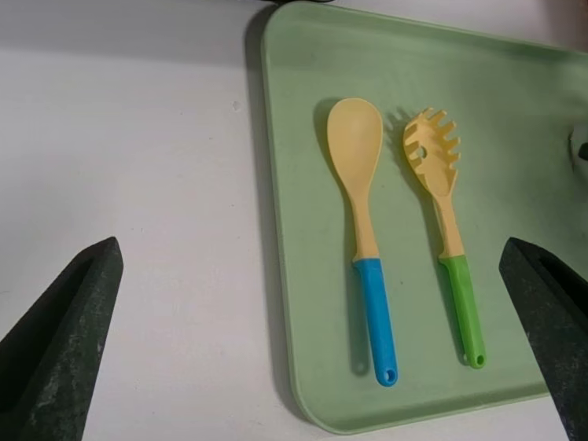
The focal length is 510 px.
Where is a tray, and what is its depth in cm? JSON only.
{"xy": [514, 88], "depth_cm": 39.3}
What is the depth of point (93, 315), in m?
0.101
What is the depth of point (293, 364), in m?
0.288
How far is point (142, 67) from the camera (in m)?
0.290
